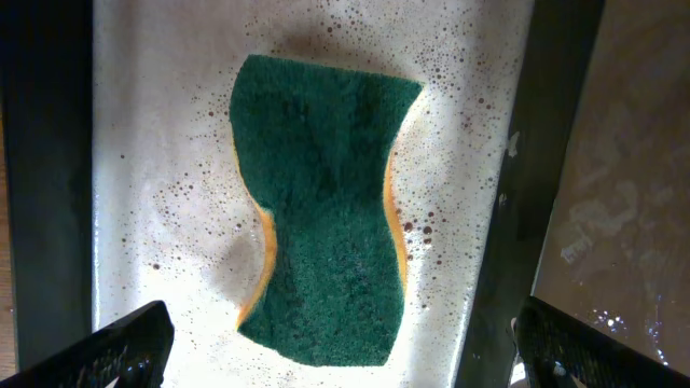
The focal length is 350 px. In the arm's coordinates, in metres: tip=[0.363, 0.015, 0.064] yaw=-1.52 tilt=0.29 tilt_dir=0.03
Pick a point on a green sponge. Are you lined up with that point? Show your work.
Green sponge: at (322, 216)
Going straight down, the gripper lands at: (342, 269)
Error right in the image ≈ -0.007 m
Error up in the image ≈ 0.020 m
Image right, in the arm's axes = (cos(yaw), sin(yaw)) = (cos(-1.52), sin(-1.52)) = (0.051, -0.999)
Image up, in the arm's axes = (-sin(yaw), cos(yaw)) = (0.999, 0.051)
Move = error right * image right + error up * image up = -0.007 * (0.051, -0.999) + 0.020 * (0.999, 0.051) = (0.020, 0.008) m
New position = tip + move = (0.363, 0.015) + (0.020, 0.008) = (0.383, 0.023) m
Distance to move = sqrt(0.020^2 + 0.008^2) = 0.022 m
Lined up (within 0.02 m)? 0.022 >= 0.02, so no
